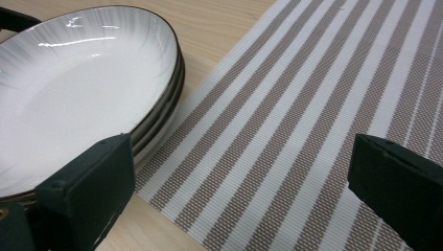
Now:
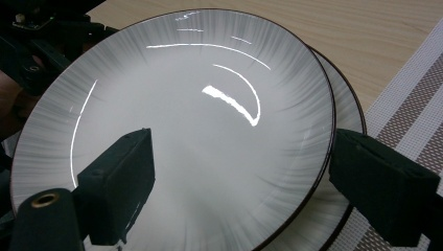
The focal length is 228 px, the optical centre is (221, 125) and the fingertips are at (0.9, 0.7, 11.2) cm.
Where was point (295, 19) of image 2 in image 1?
[175, 9]
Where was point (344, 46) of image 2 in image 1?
[206, 29]
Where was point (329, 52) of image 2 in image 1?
[195, 34]
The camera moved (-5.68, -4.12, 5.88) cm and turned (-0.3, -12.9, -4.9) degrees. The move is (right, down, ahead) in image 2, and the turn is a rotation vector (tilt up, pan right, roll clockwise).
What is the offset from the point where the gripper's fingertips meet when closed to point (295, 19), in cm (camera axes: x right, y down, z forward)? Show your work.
Match in image 1: (175, 9)
Lens distortion: small
Corrected for the turn = (175, 9) rotated by (0.3, 12.9, 4.9) degrees = (237, 8)
Parallax in x = 237 - 295 = -58 px
Pixels from centre = 237 - 221 = 16 px
Depth = (focal length * move right - pixels from centre * move ahead) / parallax = (228 * (-5.68) - 16 * 5.88) / (-58) = (-1295.04 - 94.08) / (-58) = -1389.12 / (-58) = 24.0 cm
Right of the camera = (x - centre x) * depth / focal length = (295 - 221) * 24.0 / 228 = 7.8 cm
Down from the camera = (y - centre y) * depth / focal length = (19 - 125) * 24.0 / 228 = -11.2 cm
From the fingertips = (right, down, depth) - fingertips = (7.8, -11.2, 24.0) - (0.9, 0.7, 11.2) = (6.9, -11.9, 12.8) cm
Would closing now pinch that exact spot? no
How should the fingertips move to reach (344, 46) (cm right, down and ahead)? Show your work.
Match in image 1: (206, 29)
Lens distortion: small
Corrected for the turn = (206, 29) rotated by (0.3, 12.9, 4.9) degrees = (266, 27)
Parallax in x = 266 - 344 = -78 px
Pixels from centre = 266 - 221 = 45 px
Depth = (focal length * move right - pixels from centre * move ahead) / parallax = (228 * (-5.68) - 45 * 5.88) / (-78) = (-1295.04 - 264.6) / (-78) = -1559.64 / (-78) = 20.0 cm
Right of the camera = (x - centre x) * depth / focal length = (344 - 221) * 20.0 / 228 = 10.8 cm
Down from the camera = (y - centre y) * depth / focal length = (46 - 125) * 20.0 / 228 = -6.9 cm
From the fingertips = (right, down, depth) - fingertips = (10.8, -6.9, 20.0) - (0.9, 0.7, 11.2) = (9.9, -7.6, 8.8) cm
Would closing now pinch that exact spot? no
